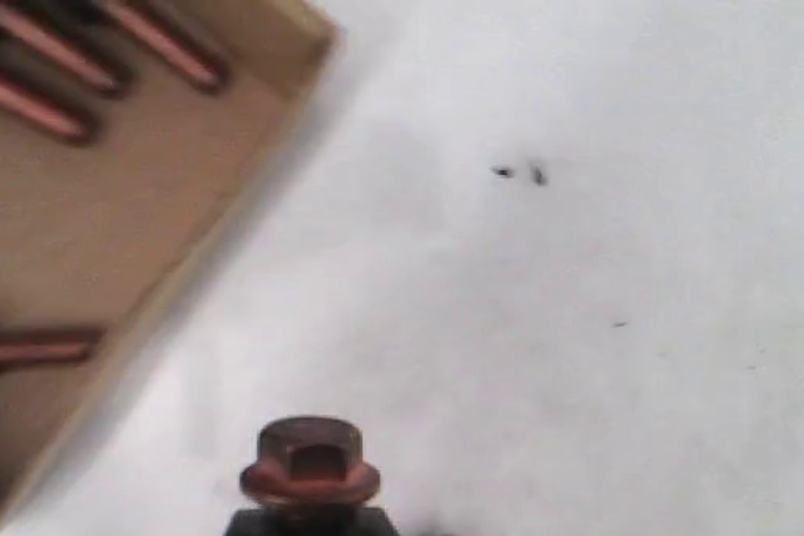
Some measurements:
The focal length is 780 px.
Q: For a two-finger grasp, how wide is the copper-coloured hexagon-head metal bolt at (311, 469) in centimeters? Digits only.
A: 1.6
Q: Guess how far the copper-coloured hexagon-head metal bolt at (311, 469) is from the lens. Answer in centimeters. Digits only.
A: 10.3
